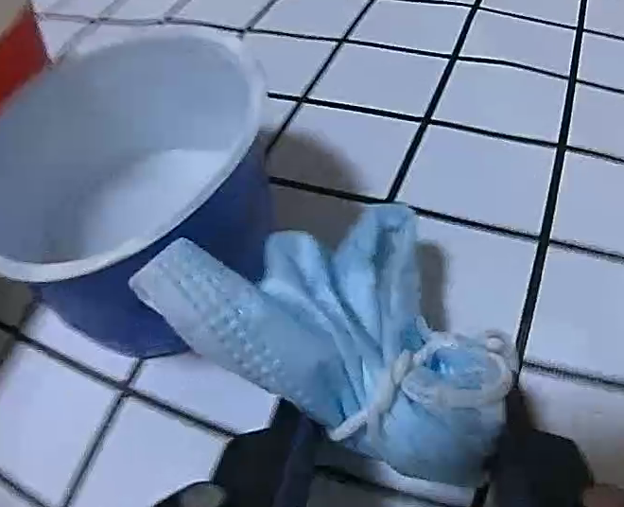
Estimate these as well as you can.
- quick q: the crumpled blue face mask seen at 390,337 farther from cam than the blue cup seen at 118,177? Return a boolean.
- false
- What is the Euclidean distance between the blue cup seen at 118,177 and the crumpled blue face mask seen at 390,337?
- around 111 mm
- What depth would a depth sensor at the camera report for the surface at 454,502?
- around 114 mm
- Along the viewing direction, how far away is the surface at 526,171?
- around 167 mm
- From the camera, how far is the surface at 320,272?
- around 115 mm
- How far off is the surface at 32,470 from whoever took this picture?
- around 133 mm
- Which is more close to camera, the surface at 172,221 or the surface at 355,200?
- the surface at 172,221
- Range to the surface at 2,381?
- around 151 mm
